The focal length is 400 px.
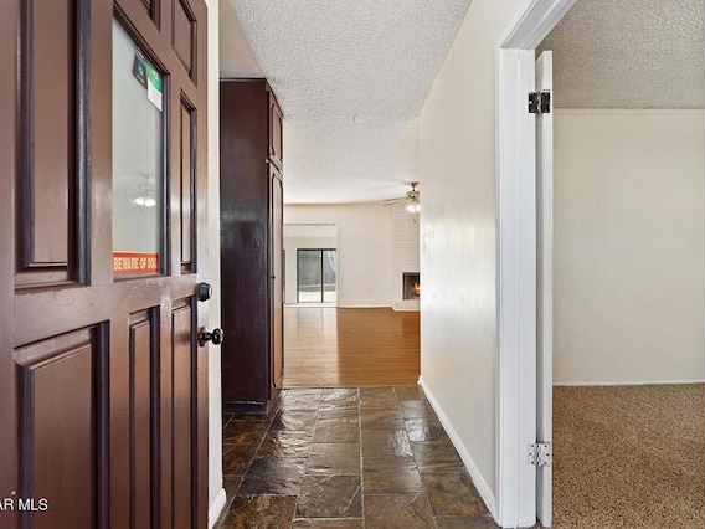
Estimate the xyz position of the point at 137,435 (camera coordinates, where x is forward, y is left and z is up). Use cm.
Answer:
(86, 46, -36)

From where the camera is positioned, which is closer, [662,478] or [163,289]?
[163,289]

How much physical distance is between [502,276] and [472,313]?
18.4 inches

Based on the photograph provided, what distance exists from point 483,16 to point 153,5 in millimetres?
1489

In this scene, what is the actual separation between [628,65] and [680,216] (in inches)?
60.1

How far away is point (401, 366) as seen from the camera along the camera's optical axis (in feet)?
13.9

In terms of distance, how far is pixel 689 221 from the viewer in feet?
11.4

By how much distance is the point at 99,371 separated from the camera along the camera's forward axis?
727mm

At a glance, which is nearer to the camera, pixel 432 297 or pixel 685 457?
pixel 685 457

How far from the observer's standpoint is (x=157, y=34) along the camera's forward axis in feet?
3.17

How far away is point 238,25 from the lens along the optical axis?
2268mm

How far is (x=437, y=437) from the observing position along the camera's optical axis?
2.52 meters

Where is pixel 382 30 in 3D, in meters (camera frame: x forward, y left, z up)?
(2.25, -0.17, 1.30)

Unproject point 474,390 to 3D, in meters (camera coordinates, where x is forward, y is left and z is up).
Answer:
(2.04, -0.62, -0.64)

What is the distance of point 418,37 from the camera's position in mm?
2334

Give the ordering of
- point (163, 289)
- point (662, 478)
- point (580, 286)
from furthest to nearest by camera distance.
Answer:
point (580, 286) → point (662, 478) → point (163, 289)

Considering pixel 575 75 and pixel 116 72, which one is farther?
pixel 575 75

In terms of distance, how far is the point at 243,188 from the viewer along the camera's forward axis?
10.00 feet

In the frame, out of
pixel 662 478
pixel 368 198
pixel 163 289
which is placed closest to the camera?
pixel 163 289

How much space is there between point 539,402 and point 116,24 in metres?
1.86

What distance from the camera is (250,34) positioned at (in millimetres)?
2320

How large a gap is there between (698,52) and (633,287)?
5.93 feet

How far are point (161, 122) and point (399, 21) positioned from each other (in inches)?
64.8
